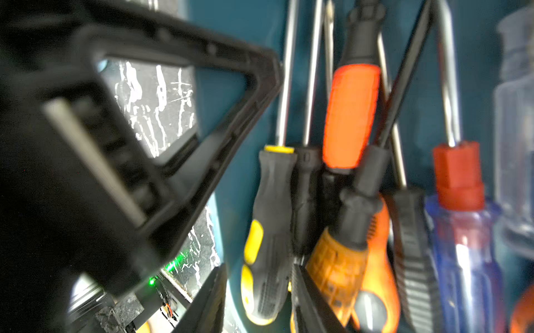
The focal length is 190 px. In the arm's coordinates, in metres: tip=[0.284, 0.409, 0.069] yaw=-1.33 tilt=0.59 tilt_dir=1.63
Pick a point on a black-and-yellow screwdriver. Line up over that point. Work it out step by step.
Black-and-yellow screwdriver: pixel (268, 231)
Spot straight below the gripper: (261, 275)
Gap right in the image ~ 0.003 m
Gap up in the image ~ 0.026 m
Image right, in the arm's axes = (cos(yaw), sin(yaw)) = (cos(-1.33), sin(-1.33)) = (0.238, -0.971)
Image up, in the arm's axes = (-sin(yaw), cos(yaw)) = (0.971, 0.238)
Move = gap right * image right + gap up * image up = 0.003 * (0.238, -0.971) + 0.026 * (0.971, 0.238) = (0.026, 0.003) m
Target = tip + move = (0.284, 0.409) + (0.026, 0.003) = (0.310, 0.412) m
Distance to move = sqrt(0.026**2 + 0.003**2) = 0.026 m
Lined up to begin with (within 0.02 m)? 0.026 >= 0.02, so no
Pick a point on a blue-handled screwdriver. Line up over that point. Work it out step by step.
Blue-handled screwdriver: pixel (462, 245)
Spot straight below the gripper: (261, 275)
Gap right in the image ~ 0.072 m
Gap up in the image ~ 0.030 m
Image right, in the arm's axes = (cos(yaw), sin(yaw)) = (cos(-1.33), sin(-1.33)) = (0.238, -0.971)
Image up, in the arm's axes = (-sin(yaw), cos(yaw)) = (0.971, 0.238)
Move = gap right * image right + gap up * image up = 0.072 * (0.238, -0.971) + 0.030 * (0.971, 0.238) = (0.046, -0.063) m
Target = tip + move = (0.284, 0.409) + (0.046, -0.063) = (0.330, 0.346) m
Distance to move = sqrt(0.046**2 + (-0.063)**2) = 0.078 m
Lined up to begin with (within 0.02 m)? 0.078 >= 0.02, so no
